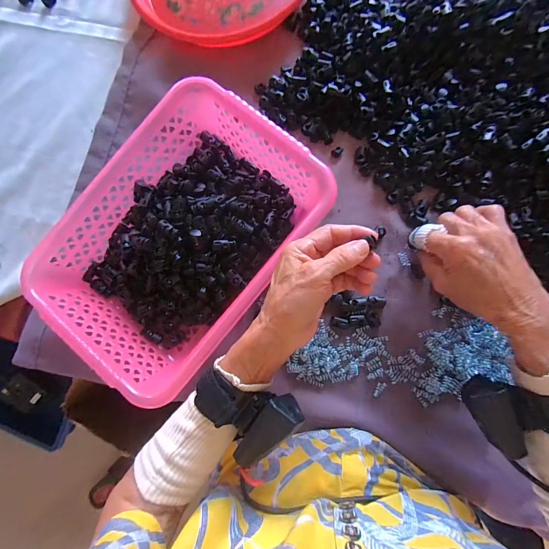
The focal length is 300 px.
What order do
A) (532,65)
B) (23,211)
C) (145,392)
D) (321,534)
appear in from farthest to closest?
1. (23,211)
2. (532,65)
3. (145,392)
4. (321,534)

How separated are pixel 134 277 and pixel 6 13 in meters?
0.46

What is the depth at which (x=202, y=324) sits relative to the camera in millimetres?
365

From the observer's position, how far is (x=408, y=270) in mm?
361

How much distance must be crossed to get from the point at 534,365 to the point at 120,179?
439 millimetres

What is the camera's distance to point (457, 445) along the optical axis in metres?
0.34

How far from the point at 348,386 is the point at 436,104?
1.167ft

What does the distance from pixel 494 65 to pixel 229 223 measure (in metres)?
0.36

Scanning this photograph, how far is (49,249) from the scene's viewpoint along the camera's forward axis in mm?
336

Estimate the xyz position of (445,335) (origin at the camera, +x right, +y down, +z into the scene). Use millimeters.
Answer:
(199, 71, 346)

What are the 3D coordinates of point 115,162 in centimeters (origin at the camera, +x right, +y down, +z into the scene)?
(-17.3, -12.2, 32.5)

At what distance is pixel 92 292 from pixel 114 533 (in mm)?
260

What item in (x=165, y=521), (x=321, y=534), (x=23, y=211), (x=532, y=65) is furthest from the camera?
(x=23, y=211)

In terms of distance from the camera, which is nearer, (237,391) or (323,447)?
(237,391)

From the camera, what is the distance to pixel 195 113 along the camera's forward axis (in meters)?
0.35

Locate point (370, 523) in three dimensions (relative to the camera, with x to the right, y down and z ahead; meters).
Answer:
(0.080, 0.207, 0.249)

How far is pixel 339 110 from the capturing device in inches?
14.77

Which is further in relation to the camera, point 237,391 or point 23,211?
point 23,211

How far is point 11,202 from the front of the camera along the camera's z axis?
426 millimetres

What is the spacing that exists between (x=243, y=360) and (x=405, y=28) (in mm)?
412

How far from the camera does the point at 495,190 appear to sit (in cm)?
34.4

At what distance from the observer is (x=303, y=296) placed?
238mm
